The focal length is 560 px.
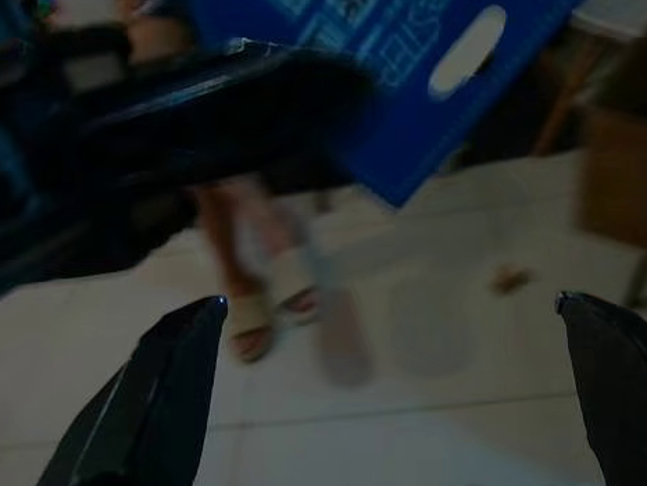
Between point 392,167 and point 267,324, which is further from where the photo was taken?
point 267,324

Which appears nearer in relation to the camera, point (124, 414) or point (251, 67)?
point (124, 414)

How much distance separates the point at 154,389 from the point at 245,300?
972 mm

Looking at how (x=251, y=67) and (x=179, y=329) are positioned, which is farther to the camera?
(x=251, y=67)

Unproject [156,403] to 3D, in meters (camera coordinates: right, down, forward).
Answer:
(-0.022, 0.021, 0.077)

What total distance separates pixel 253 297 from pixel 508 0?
0.937 m

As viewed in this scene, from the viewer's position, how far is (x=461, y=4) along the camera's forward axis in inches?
5.26

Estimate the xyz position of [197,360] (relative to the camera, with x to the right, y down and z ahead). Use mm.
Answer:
(-21, 19, 94)

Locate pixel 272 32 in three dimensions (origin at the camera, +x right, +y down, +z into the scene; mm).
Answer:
(-12, -51, 136)

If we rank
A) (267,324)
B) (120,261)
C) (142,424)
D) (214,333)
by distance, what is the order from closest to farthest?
(142,424), (214,333), (120,261), (267,324)

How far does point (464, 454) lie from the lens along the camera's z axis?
2.810 feet

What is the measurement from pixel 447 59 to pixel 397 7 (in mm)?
18

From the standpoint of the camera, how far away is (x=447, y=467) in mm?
854

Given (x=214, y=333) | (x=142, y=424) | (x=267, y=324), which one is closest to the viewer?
(x=142, y=424)

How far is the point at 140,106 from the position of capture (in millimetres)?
124

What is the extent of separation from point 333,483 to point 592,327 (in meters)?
0.859

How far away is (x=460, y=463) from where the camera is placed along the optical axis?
85.3 centimetres

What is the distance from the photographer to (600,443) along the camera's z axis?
92mm

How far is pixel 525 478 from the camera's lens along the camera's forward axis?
0.826 metres

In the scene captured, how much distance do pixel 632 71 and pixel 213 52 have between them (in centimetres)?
90.1

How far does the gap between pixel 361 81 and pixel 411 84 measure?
13mm

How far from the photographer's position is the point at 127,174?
0.130 meters

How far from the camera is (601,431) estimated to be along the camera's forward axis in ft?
0.301
